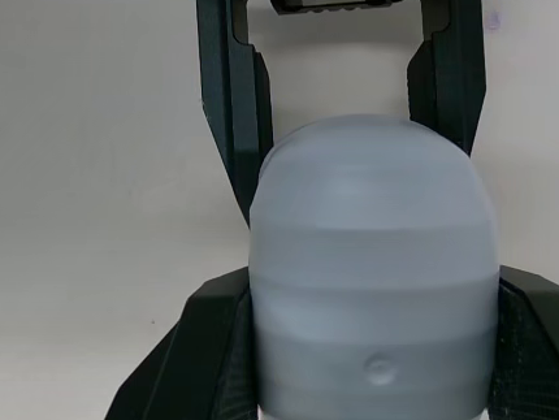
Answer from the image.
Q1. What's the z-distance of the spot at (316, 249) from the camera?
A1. 0.075 meters

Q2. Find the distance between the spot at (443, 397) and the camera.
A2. 0.074 meters

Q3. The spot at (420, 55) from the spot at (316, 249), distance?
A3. 0.086 meters

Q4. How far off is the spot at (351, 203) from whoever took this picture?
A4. 0.075 meters

